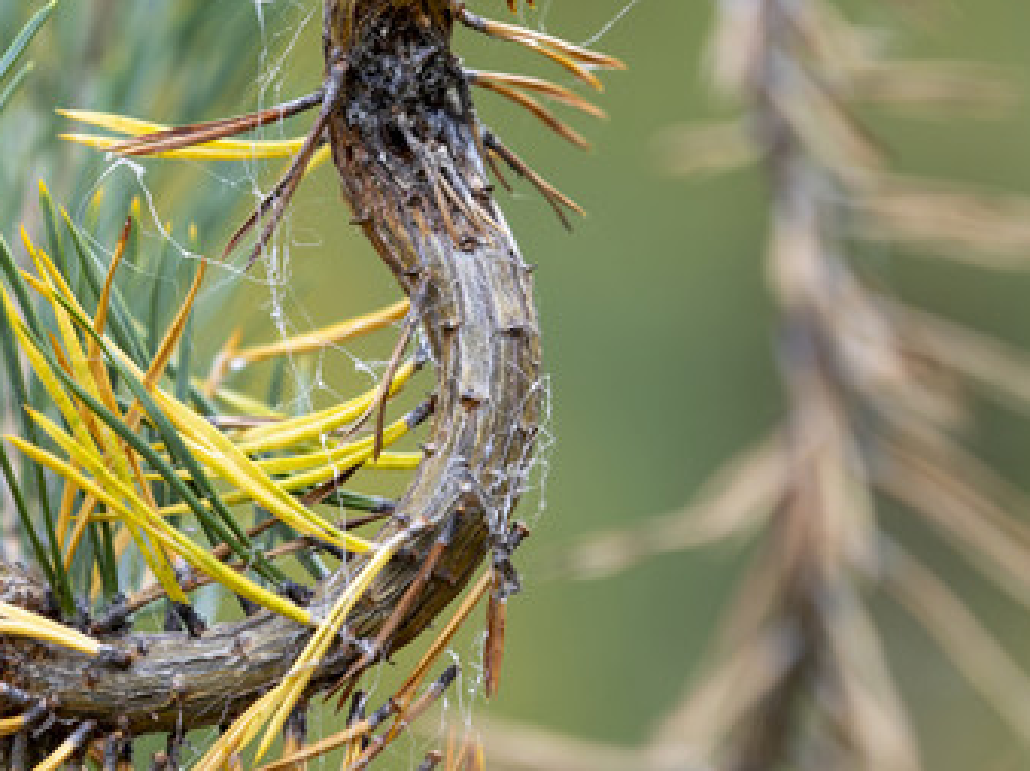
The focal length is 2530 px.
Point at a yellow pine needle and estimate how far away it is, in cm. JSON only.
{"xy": [83, 420], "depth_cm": 29.2}
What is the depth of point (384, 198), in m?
0.268
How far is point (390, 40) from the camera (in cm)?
26.5
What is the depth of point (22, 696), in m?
0.278
